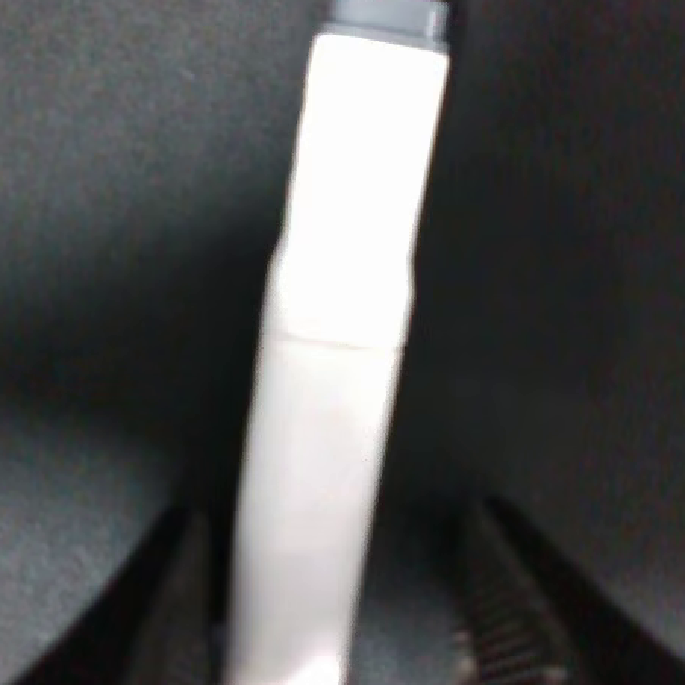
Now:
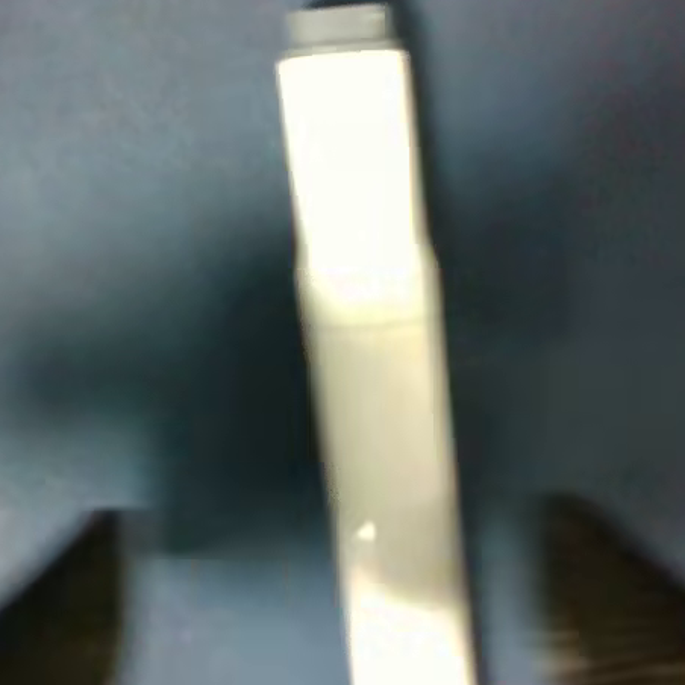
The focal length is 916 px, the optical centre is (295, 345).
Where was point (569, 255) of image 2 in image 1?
out of view
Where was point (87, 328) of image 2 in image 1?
out of view
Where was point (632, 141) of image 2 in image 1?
out of view
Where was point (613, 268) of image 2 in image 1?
out of view
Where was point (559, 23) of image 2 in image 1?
out of view
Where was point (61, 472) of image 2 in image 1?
out of view
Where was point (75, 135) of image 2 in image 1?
out of view
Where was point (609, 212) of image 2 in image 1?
out of view
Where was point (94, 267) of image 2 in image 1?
out of view
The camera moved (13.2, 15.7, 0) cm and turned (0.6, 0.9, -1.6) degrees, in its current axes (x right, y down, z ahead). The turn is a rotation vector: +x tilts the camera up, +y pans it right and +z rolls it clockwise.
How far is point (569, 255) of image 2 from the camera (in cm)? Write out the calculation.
Same point in image 1: out of view, so can't triangulate
Depth by eye ≈ 12.5 cm
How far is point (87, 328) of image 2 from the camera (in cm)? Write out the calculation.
Same point in image 1: out of view, so can't triangulate
Depth by eye ≈ 13.0 cm
